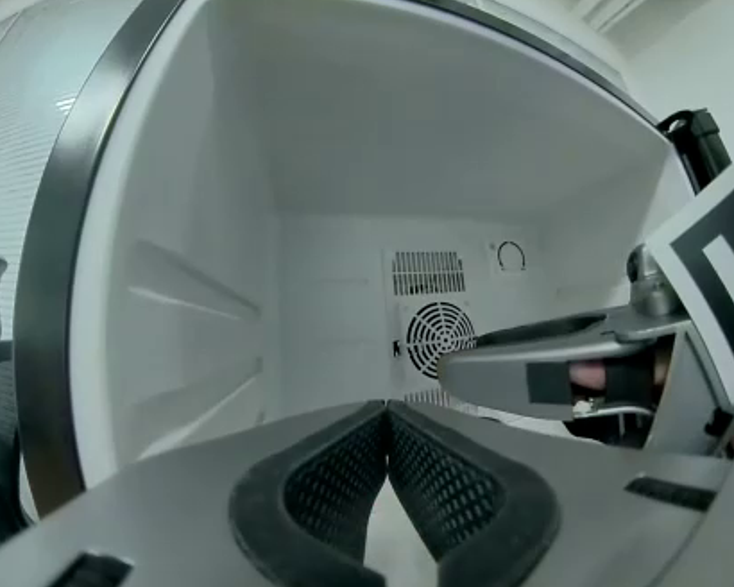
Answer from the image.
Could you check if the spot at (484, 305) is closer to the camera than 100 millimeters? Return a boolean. false
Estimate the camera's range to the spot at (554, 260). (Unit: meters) 0.303 meters
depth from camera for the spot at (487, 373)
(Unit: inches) 5.1 inches
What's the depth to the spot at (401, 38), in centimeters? 9.0 centimeters
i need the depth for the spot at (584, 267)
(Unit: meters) 0.262 meters
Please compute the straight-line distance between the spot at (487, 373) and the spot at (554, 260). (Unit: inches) 10.3 inches
